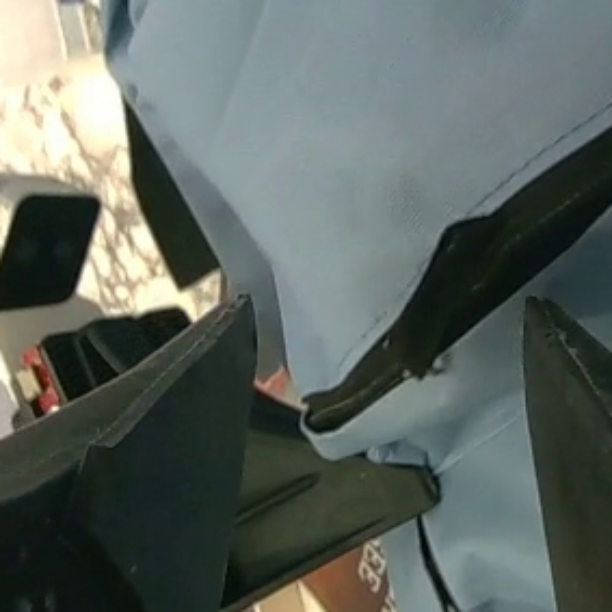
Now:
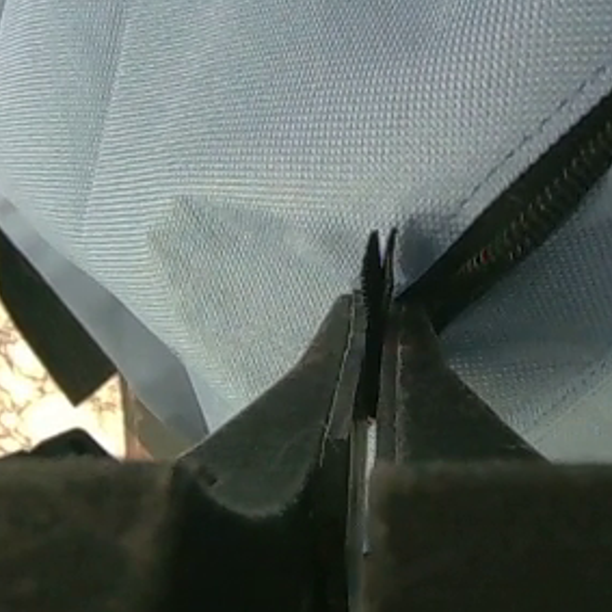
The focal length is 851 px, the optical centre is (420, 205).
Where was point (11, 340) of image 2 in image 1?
[134, 222]
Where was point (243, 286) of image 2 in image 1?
[331, 210]
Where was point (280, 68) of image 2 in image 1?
[393, 30]
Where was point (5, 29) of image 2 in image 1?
out of view
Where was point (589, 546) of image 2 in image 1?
on the gripper
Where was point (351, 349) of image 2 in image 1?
on the gripper
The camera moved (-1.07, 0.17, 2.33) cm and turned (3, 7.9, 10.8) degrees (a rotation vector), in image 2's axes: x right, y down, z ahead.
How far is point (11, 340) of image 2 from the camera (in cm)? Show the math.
In image 1: (134, 222)
Lens distortion: small
Without the rotation = (134, 222) rotated by (-3, -7.9, -10.8) degrees = (9, 337)
Shift in y = 337 - 340 = -3 px, too small to triangulate
Depth by eye: about 46.6 cm
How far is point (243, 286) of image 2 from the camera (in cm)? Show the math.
In image 1: (331, 210)
Lens distortion: small
Without the rotation = (331, 210) rotated by (-3, -7.9, -10.8) degrees = (217, 283)
Shift in x = 217 - 243 = -26 px
Pixels from centre = 217 - 420 = -203 px
Depth = (focal length * move right - pixels from centre * move ahead) / shift = (851 * (-1.07) - (-203) * 2.33) / (-26) = (-910.57 - (-472.99)) / (-26) = -437.58 / (-26) = 16.8 cm
